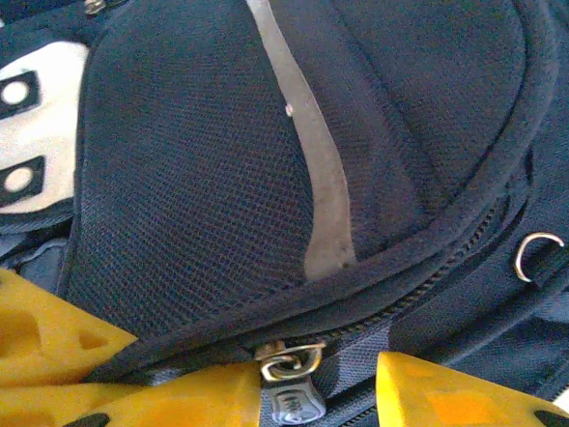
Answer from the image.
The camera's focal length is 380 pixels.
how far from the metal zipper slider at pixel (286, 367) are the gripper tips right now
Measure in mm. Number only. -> 11
